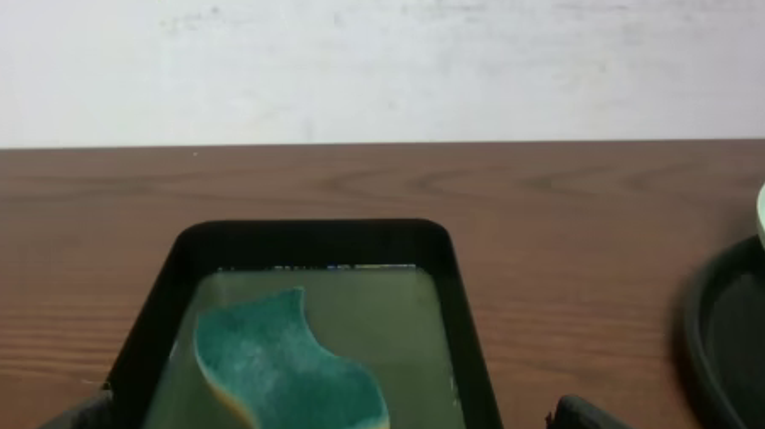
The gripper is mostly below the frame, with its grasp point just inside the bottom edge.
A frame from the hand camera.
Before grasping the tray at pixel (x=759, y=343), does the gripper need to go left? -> no
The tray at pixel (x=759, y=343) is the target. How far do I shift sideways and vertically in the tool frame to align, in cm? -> 25.1 centimeters right and 13.2 centimeters down
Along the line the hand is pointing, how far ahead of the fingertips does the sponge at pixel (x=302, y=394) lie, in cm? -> 13.6 centimeters
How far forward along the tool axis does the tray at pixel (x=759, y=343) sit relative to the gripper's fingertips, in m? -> 0.191 meters
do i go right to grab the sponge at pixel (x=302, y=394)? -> no
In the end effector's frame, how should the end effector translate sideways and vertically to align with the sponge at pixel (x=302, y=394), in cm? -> 1.7 centimeters left and 12.0 centimeters down
